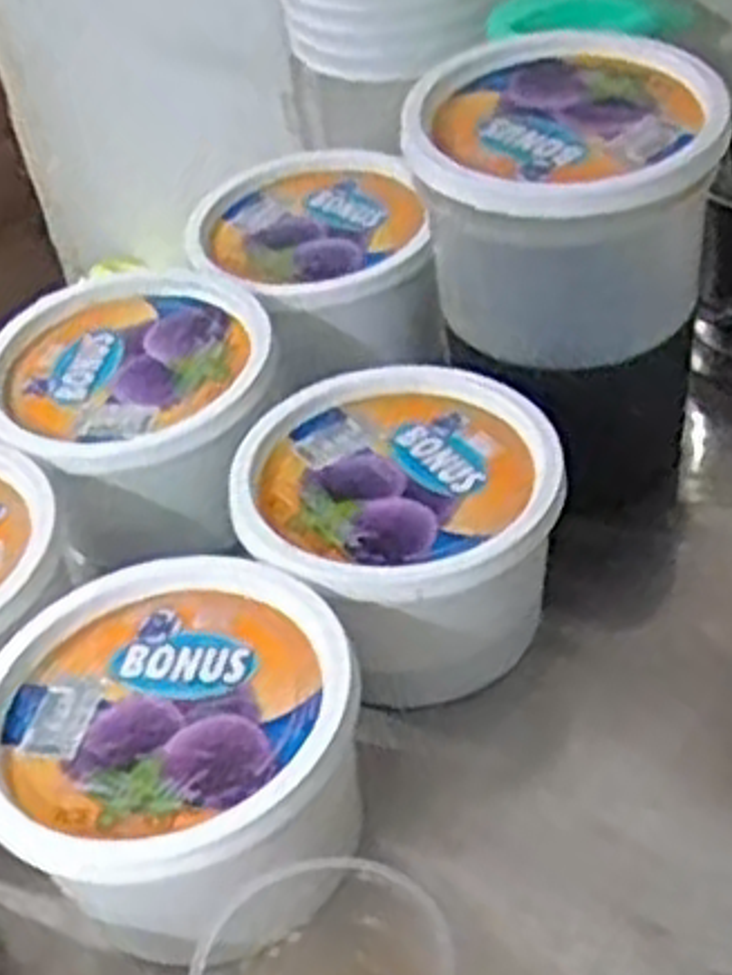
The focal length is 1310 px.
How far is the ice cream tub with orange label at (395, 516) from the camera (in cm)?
72.3
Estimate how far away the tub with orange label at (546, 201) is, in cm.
73.5
